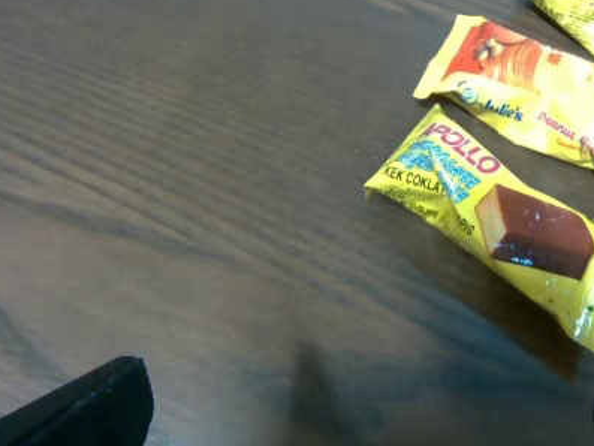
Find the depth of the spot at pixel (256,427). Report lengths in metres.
0.174 metres
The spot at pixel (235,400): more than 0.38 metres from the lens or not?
no
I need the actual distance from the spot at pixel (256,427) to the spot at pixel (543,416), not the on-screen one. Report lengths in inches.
4.1 inches
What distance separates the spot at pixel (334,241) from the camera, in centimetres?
20.6 centimetres
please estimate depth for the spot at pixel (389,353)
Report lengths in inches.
7.2 inches
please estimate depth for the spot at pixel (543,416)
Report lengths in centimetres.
16.6 centimetres
